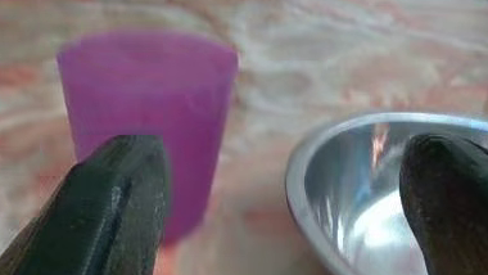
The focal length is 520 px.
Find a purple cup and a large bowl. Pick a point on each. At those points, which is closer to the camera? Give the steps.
Purple cup: pixel (145, 121), depth ≈ 20.1 cm
Large bowl: pixel (380, 237), depth ≈ 25.3 cm
Depths: 20.1 < 25.3
Closer: purple cup
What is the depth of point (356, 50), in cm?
55.9
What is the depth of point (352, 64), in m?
0.511
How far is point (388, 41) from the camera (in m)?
0.605
